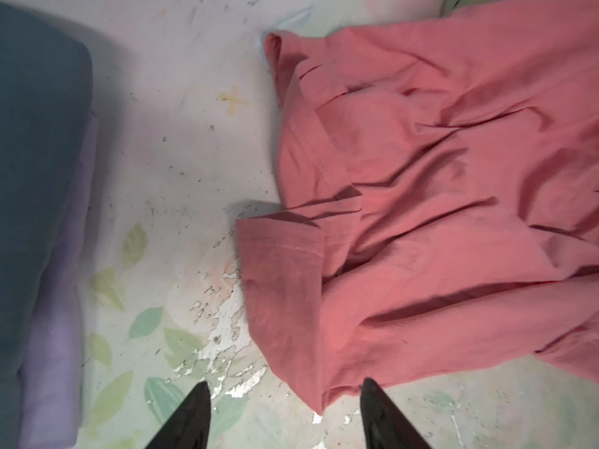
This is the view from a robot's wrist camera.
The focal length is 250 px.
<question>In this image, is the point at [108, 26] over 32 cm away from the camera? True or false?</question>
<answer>False.</answer>
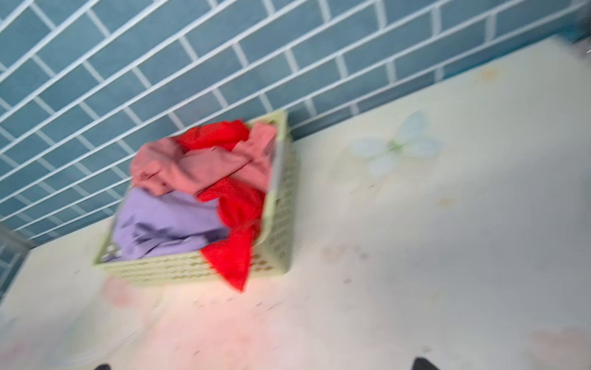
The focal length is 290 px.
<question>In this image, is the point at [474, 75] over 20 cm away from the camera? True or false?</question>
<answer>True.</answer>
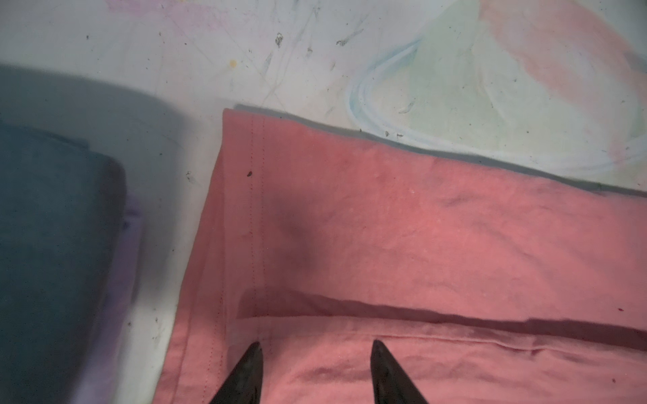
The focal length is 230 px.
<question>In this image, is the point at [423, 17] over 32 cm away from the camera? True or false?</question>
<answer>False.</answer>
